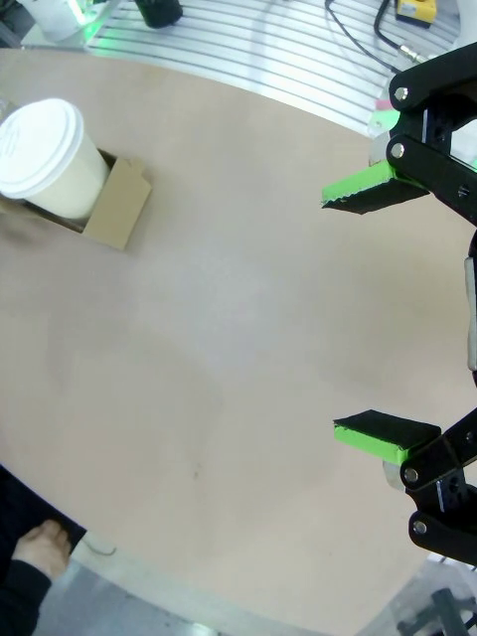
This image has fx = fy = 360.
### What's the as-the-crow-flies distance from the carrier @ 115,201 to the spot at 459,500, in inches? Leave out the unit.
14.4

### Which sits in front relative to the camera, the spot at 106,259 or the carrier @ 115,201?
carrier @ 115,201

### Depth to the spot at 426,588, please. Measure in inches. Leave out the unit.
47.1

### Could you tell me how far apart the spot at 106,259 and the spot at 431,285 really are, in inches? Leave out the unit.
14.7

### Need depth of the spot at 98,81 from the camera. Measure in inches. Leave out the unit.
16.0

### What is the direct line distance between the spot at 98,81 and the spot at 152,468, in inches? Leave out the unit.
20.8

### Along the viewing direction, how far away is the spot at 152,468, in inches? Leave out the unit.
15.6

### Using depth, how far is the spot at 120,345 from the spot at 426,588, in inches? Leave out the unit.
70.3

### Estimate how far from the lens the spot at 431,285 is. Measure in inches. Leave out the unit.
14.1

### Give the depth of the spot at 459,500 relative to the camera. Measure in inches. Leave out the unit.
3.4

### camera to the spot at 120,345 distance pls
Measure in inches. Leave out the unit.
15.8

